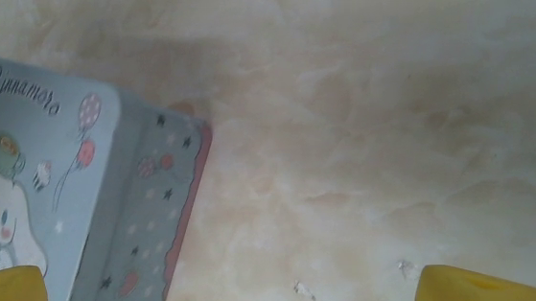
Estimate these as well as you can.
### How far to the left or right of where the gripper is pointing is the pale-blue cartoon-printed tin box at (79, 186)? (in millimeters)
69 mm to the left.

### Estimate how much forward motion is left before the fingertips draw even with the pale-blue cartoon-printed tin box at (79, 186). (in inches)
3.1 in.

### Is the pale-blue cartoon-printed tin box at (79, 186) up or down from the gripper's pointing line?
Down.

